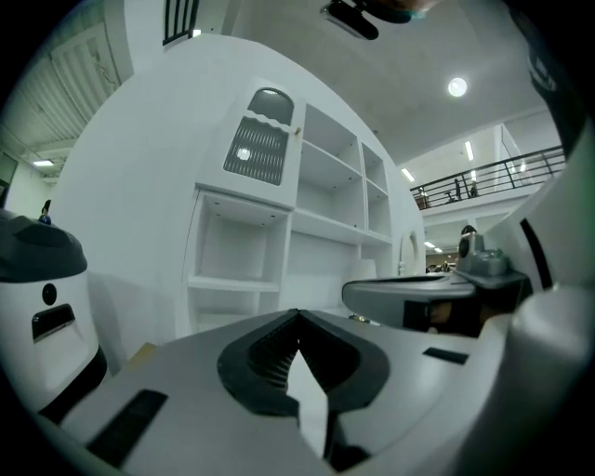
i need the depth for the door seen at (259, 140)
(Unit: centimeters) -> 40.3 centimeters
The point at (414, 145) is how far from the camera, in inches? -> 134.1 inches
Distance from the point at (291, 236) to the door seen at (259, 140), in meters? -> 0.452 meters
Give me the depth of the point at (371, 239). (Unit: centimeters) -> 71.4 centimeters
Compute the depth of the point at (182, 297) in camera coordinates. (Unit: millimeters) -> 287 millimeters
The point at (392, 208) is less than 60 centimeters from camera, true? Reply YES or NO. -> NO
